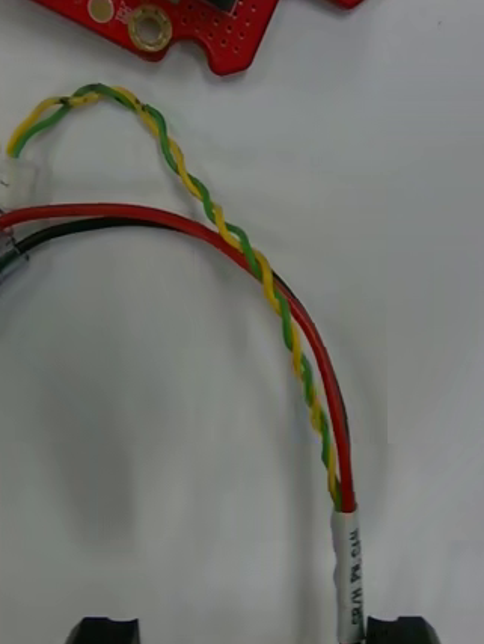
(1) depth from camera for the spot at pixel x=207, y=546
Measure in cm.
Solution: ~11.4 cm
(2) Between the spot at pixel x=3, y=151 and the spot at pixel x=293, y=572, what's closest to the camera?
Solution: the spot at pixel x=3, y=151
(3) The spot at pixel x=88, y=287 — depth in cm?
Solution: ~9.9 cm
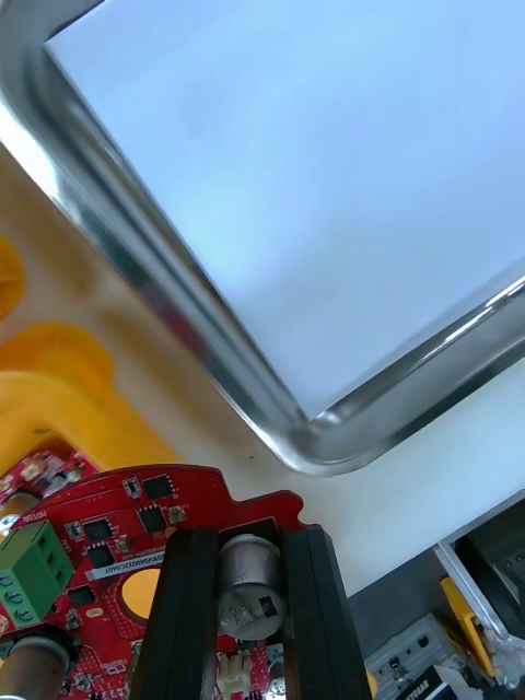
(4) depth from camera for the spot at pixel x=290, y=280
Measure in cm.
Solution: ~21.4 cm
(5) Between the round red circuit board at x=164, y=503 and the spot at pixel x=388, y=488, what's closest to the camera?
Solution: the round red circuit board at x=164, y=503
(6) The spot at pixel x=158, y=373 — depth in cm?
Solution: ~22.4 cm
